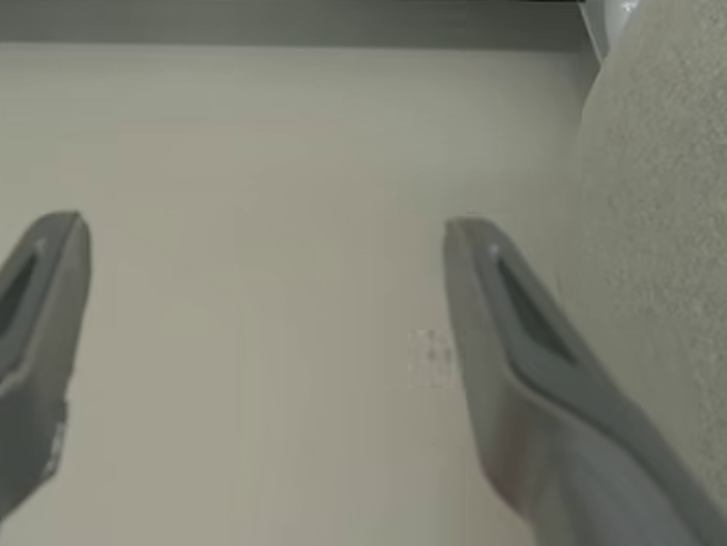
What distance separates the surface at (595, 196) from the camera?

~34.4 cm

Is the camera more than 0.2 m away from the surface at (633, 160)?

yes

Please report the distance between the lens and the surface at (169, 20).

~66.8 cm

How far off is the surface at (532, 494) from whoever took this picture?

~8.8 cm

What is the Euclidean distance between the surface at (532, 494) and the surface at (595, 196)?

~26.9 cm

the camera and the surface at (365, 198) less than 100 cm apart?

yes

